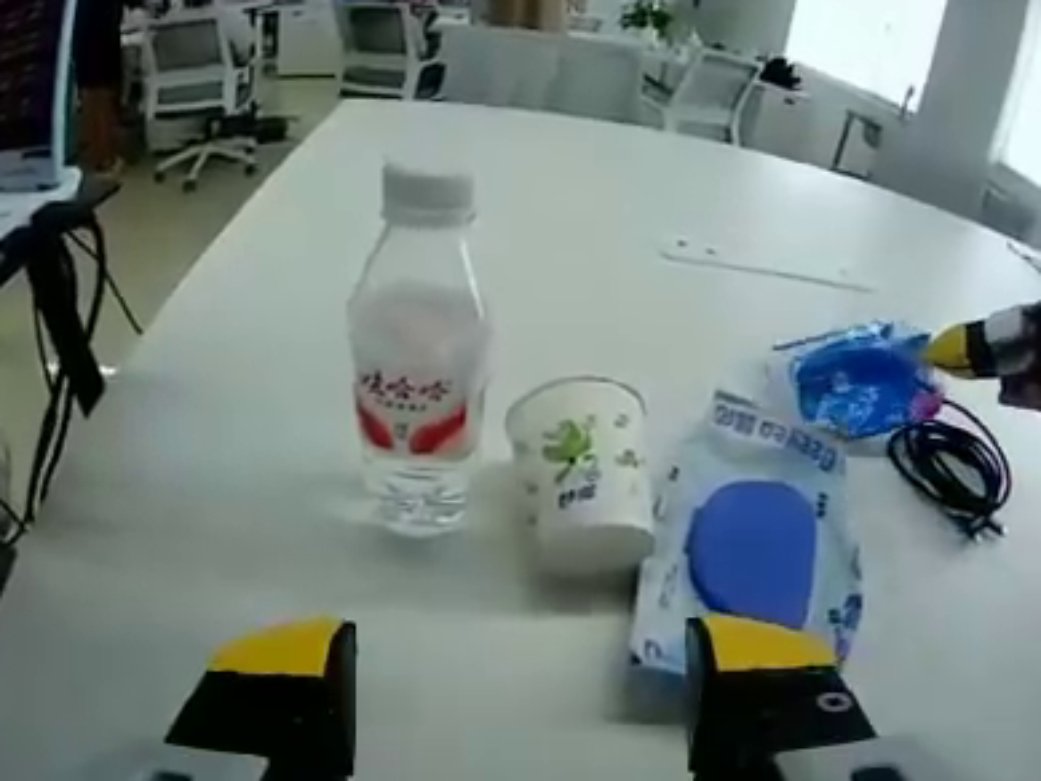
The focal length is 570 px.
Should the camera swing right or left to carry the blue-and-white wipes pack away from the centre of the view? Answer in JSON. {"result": "left"}
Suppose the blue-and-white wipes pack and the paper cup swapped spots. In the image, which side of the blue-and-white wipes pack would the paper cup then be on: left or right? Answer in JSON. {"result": "right"}
